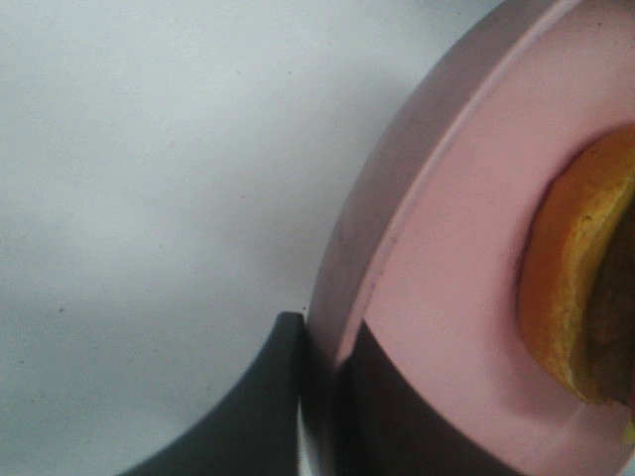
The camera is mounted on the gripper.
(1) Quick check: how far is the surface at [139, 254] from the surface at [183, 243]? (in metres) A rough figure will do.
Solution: roughly 0.02 m
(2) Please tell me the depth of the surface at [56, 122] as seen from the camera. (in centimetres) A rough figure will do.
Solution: roughly 18 cm
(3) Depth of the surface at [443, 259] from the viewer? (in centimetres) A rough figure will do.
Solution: roughly 14 cm
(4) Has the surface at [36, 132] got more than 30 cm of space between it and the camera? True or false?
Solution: false
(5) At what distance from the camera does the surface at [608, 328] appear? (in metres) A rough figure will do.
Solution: roughly 0.16 m
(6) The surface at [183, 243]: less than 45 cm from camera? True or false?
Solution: true
